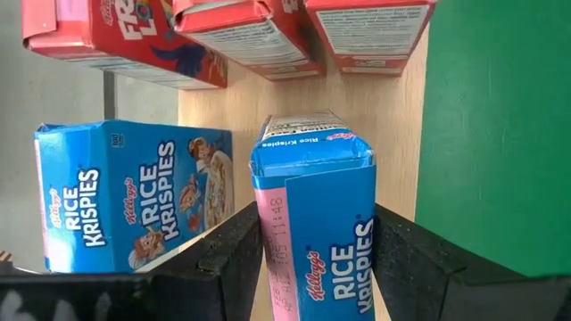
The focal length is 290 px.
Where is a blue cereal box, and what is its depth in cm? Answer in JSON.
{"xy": [137, 192], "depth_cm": 14.3}
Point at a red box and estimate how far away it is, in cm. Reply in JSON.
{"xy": [110, 35], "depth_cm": 13.1}
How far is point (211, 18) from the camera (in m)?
0.105
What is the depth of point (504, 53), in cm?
30.1
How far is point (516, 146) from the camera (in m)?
0.305
